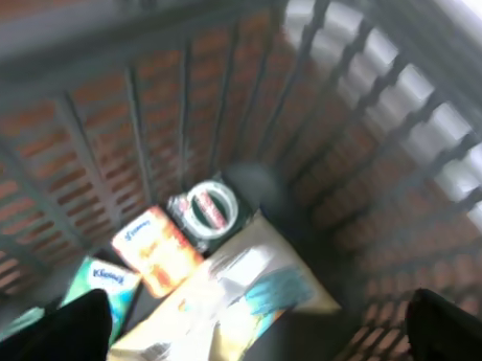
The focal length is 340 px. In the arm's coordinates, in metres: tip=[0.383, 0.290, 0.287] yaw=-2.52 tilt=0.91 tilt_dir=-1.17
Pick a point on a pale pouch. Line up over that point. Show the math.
Pale pouch: pixel (245, 288)
Where the gripper would land: (180, 331)
Offset right in the picture ≈ 0.060 m
Offset up in the picture ≈ 0.042 m
Picture right, in the arm's axes = (cos(yaw), sin(yaw)) = (cos(-2.52), sin(-2.52)) = (-0.813, -0.582)
Picture up, in the arm's axes = (-sin(yaw), cos(yaw)) = (0.582, -0.813)
Move = offset right × picture right + offset up × picture up = 0.060 × (-0.813, -0.582) + 0.042 × (0.582, -0.813) = (-0.024, -0.069) m
Target = tip + move = (0.383, 0.290) + (-0.024, -0.069) = (0.359, 0.221) m
Length of the move = √((-0.024)² + (-0.069)²) = 0.073 m
Lined up before the move (within 0.02 m)? 0.073 ≥ 0.02, so no
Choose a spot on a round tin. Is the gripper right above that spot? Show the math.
Round tin: pixel (209, 205)
Where the gripper would land: (180, 331)
Offset right in the picture ≈ 0.018 m
Offset up in the picture ≈ 0.127 m
Picture right, in the arm's axes = (cos(yaw), sin(yaw)) = (cos(-2.52), sin(-2.52)) = (-0.813, -0.582)
Picture up, in the arm's axes = (-sin(yaw), cos(yaw)) = (0.582, -0.813)
Move = offset right × picture right + offset up × picture up = 0.018 × (-0.813, -0.582) + 0.127 × (0.582, -0.813) = (0.059, -0.114) m
Target = tip + move = (0.383, 0.290) + (0.059, -0.114) = (0.442, 0.176) m
Length of the move = √(0.059² + (-0.114)²) = 0.128 m
Lined up (within 0.02 m)? 0.128 ≥ 0.02, so no
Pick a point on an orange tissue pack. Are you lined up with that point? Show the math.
Orange tissue pack: pixel (158, 249)
Where the gripper would land: (180, 331)
Offset right in the picture ≈ -0.029 m
Offset up in the picture ≈ 0.074 m
Picture right, in the arm's axes = (cos(yaw), sin(yaw)) = (cos(-2.52), sin(-2.52)) = (-0.813, -0.582)
Picture up, in the arm's axes = (-sin(yaw), cos(yaw)) = (0.582, -0.813)
Move = offset right × picture right + offset up × picture up = -0.029 × (-0.813, -0.582) + 0.074 × (0.582, -0.813) = (0.067, -0.043) m
Target = tip + move = (0.383, 0.290) + (0.067, -0.043) = (0.450, 0.247) m
Length of the move = √(0.067² + (-0.043)²) = 0.080 m
Lined up (within 0.02 m)? 0.080 ≥ 0.02, so no
